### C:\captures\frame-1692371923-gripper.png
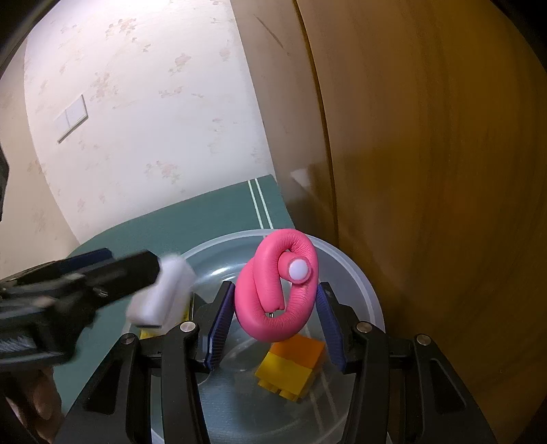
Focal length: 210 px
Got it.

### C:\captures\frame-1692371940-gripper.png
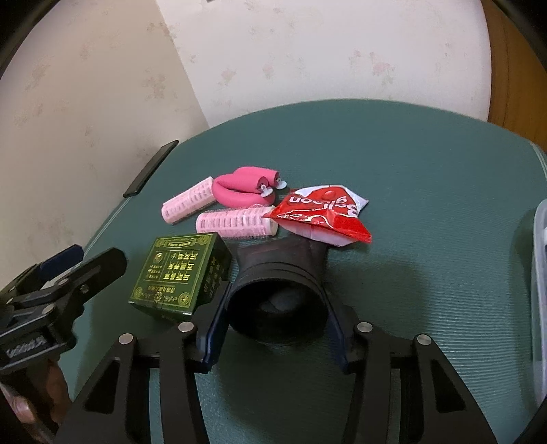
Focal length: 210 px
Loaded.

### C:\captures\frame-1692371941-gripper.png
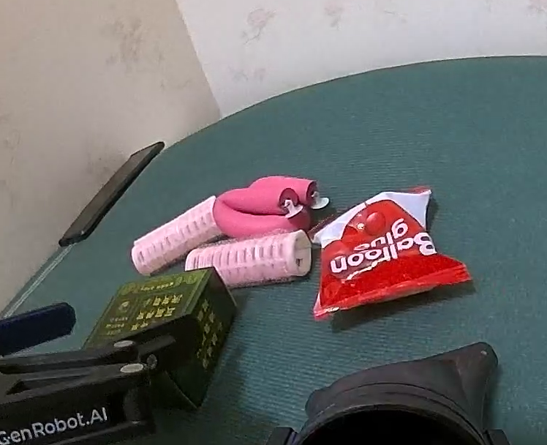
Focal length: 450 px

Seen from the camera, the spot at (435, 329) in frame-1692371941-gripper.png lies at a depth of 6.7 inches.
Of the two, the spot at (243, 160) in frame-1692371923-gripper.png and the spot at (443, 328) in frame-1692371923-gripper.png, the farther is the spot at (243, 160) in frame-1692371923-gripper.png.
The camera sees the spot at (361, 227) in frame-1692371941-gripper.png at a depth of 8.1 inches.
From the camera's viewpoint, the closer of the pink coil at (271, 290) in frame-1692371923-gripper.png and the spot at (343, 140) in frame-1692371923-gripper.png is the pink coil at (271, 290) in frame-1692371923-gripper.png.
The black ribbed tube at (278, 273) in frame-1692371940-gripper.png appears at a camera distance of 3.6 inches.
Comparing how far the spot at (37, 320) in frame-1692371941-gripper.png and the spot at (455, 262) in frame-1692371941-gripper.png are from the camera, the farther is the spot at (37, 320) in frame-1692371941-gripper.png.
